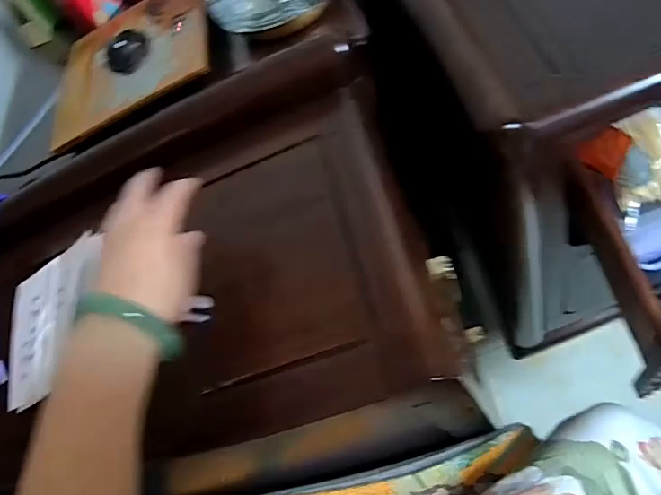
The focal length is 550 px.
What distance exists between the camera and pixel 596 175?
458mm

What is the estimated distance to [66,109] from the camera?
0.643 meters

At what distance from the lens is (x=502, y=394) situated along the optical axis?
37.05 inches

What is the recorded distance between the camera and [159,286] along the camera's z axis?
344 millimetres

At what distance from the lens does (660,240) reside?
1.373 feet

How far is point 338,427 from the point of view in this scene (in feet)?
1.974

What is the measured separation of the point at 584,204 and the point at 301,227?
0.252 metres

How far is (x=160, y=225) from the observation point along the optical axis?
0.366 meters

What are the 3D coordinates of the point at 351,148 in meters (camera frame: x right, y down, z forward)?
(0.018, -0.083, 0.460)

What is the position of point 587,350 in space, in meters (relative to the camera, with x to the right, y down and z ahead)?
(0.441, 0.182, 0.870)

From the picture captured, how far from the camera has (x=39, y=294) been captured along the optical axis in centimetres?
48.5

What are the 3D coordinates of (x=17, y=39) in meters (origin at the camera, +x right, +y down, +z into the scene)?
(-0.592, -0.381, 0.863)

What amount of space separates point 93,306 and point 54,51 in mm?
773

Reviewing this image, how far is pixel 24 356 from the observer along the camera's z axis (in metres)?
0.467
